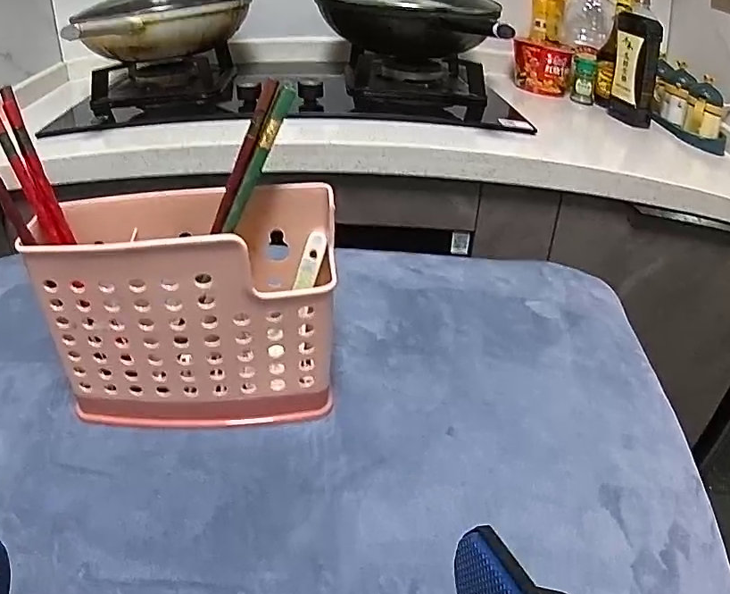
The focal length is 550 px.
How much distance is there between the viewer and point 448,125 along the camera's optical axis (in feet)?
2.526

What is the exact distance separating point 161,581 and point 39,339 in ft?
0.867

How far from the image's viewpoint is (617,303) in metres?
0.533

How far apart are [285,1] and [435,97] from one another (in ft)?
1.546

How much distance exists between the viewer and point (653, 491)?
340mm

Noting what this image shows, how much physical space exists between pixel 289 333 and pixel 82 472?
16.6 centimetres

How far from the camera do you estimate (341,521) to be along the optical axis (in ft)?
1.010

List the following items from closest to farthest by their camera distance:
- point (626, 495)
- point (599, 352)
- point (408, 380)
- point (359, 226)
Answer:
point (626, 495)
point (408, 380)
point (599, 352)
point (359, 226)

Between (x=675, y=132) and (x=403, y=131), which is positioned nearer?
(x=403, y=131)

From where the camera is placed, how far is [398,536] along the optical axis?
0.989ft

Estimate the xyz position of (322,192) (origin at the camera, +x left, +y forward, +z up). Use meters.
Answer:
(0.024, 0.337, 0.064)

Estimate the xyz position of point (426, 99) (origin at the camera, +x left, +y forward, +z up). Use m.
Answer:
(-0.109, 0.851, 0.316)

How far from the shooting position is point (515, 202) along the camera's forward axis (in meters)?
0.740

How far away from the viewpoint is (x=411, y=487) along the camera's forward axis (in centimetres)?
33.2

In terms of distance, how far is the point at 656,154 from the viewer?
32.04 inches

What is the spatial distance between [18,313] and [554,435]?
47.8 cm

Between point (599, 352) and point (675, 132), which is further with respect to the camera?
point (675, 132)

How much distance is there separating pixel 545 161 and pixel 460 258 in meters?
0.242

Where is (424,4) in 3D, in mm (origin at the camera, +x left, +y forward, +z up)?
(-114, 769, 451)

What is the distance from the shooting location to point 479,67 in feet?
2.786

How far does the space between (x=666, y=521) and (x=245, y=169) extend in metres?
0.356

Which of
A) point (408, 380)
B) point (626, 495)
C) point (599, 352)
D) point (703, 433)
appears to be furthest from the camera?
point (703, 433)

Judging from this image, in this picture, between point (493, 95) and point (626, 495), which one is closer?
point (626, 495)
